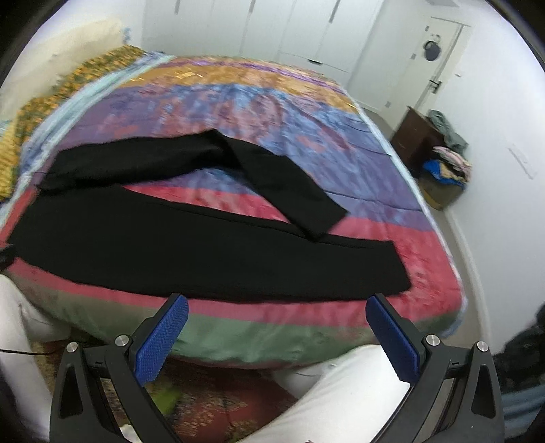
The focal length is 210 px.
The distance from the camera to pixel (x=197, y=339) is 9.6 in.
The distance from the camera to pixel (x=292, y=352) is 10.9 in.
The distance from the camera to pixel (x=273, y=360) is 10.9 in.
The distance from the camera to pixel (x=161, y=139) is 17.8 in.
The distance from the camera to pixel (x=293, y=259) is 13.3 in.
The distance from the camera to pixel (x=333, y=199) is 17.7 in.
